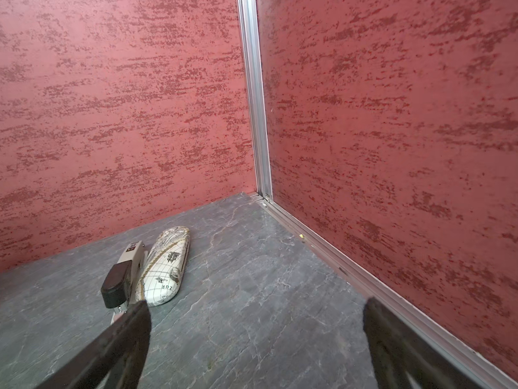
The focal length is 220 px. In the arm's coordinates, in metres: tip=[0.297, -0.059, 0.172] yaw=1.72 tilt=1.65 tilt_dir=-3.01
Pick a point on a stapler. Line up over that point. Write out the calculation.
Stapler: pixel (127, 277)
Going straight down, the gripper lands: below the image
Error right in the image ~ -0.188 m
Error up in the image ~ 0.162 m
Image right, in the arm's axes = (cos(yaw), sin(yaw)) = (cos(1.72), sin(1.72)) = (-0.149, 0.989)
Image up, in the arm's axes = (-sin(yaw), cos(yaw)) = (-0.989, -0.149)
Move = error right * image right + error up * image up = -0.188 * (-0.149, 0.989) + 0.162 * (-0.989, -0.149) = (-0.132, -0.210) m
Goal = tip + move = (0.297, -0.059) + (-0.132, -0.210) = (0.165, -0.269) m
Distance to move = sqrt((-0.132)**2 + (-0.210)**2) = 0.248 m
Lined up before moving (within 0.02 m)? 0.248 >= 0.02, so no
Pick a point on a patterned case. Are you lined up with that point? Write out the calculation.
Patterned case: pixel (166, 265)
Going straight down, the gripper lands: below the image
Error right in the image ~ -0.151 m
Error up in the image ~ 0.195 m
Image right, in the arm's axes = (cos(yaw), sin(yaw)) = (cos(1.72), sin(1.72)) = (-0.149, 0.989)
Image up, in the arm's axes = (-sin(yaw), cos(yaw)) = (-0.989, -0.149)
Move = error right * image right + error up * image up = -0.151 * (-0.149, 0.989) + 0.195 * (-0.989, -0.149) = (-0.170, -0.178) m
Goal = tip + move = (0.297, -0.059) + (-0.170, -0.178) = (0.127, -0.237) m
Distance to move = sqrt((-0.170)**2 + (-0.178)**2) = 0.246 m
Lined up (within 0.02 m)? 0.246 >= 0.02, so no
